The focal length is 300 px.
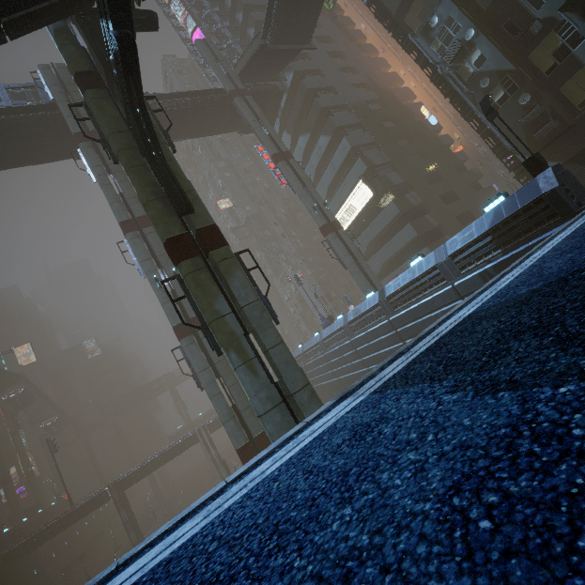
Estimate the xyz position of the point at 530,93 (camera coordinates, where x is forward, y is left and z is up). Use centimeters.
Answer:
(1918, -1514, 1271)

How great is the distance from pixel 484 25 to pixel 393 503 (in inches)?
1182

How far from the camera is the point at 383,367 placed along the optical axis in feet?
16.0

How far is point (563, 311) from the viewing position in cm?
250

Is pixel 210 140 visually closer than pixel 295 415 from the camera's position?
No

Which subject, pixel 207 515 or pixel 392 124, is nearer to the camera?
pixel 207 515

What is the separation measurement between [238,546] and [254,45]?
37.5 meters

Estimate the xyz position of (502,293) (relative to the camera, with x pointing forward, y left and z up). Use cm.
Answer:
(476, -333, -1)

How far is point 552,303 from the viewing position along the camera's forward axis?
2.85 meters

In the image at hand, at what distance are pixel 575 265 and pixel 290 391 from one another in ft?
27.8

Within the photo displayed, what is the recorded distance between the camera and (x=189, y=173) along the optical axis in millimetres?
78874

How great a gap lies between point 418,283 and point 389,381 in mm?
16691

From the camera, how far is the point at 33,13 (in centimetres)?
1225

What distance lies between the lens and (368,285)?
1064 inches

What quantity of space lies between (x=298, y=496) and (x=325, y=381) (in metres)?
34.0

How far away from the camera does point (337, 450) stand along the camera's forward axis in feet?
8.35

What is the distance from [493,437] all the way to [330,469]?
1218mm

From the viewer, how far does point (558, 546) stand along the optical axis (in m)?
0.84

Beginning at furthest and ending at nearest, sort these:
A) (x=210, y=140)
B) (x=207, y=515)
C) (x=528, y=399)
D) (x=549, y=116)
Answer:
1. (x=210, y=140)
2. (x=549, y=116)
3. (x=207, y=515)
4. (x=528, y=399)

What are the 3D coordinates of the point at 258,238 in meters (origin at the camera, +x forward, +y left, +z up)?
(60.80, 6.89, 10.84)

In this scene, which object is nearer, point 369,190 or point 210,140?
point 369,190

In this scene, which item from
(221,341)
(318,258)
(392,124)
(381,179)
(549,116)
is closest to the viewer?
(221,341)

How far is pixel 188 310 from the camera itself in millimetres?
21207
